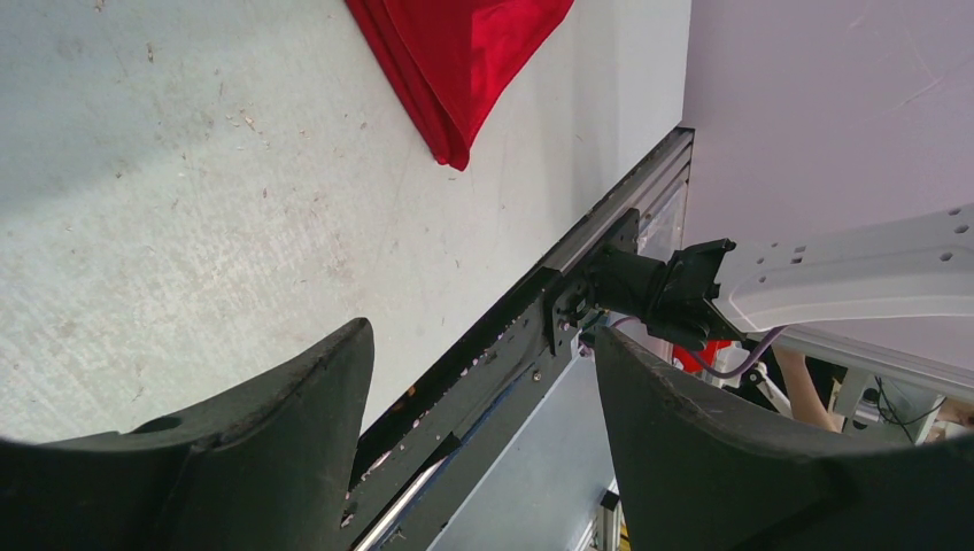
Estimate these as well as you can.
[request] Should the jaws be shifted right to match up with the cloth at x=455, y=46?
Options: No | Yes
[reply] No
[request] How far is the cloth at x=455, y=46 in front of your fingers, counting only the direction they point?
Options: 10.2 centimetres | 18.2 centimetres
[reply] 18.2 centimetres
